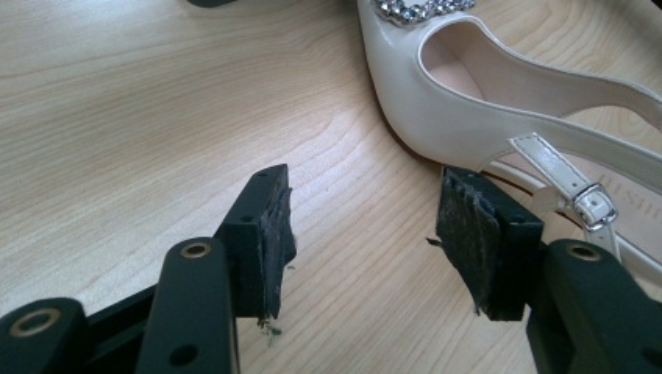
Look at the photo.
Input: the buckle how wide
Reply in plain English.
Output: My estimate is 1.2 cm.
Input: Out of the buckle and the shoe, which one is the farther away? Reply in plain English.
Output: That would be the shoe.
